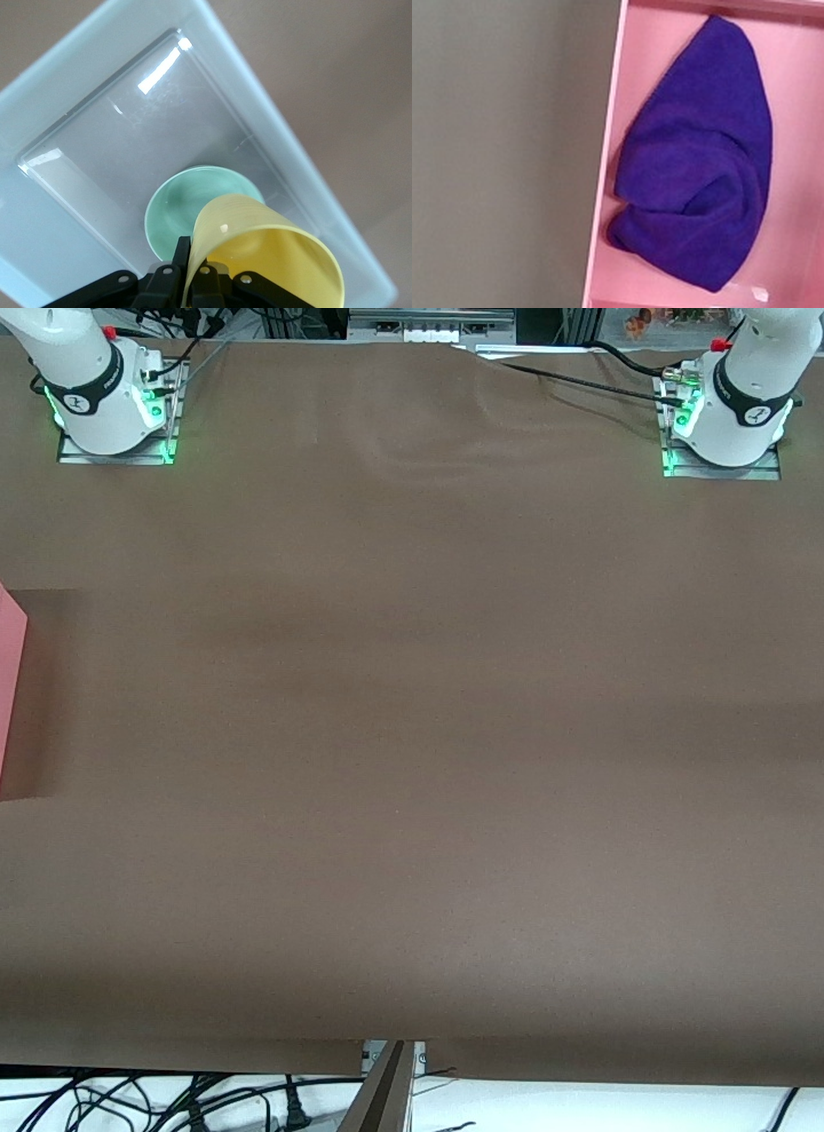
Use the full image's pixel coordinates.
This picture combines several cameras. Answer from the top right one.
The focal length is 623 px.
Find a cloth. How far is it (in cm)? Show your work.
Location: (696, 157)
Edge pixels: (660, 268), (745, 35)
Size in pixels = √((745 - 660)² + (268 - 35)²) = 248 px
Real size ≈ 22.6 cm
Distance from the camera = focal length · real size / size in pixels = 623 · 22.6 / 248 = 56.8 cm
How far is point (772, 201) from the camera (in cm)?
60.7
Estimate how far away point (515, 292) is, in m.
0.641
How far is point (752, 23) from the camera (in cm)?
55.9
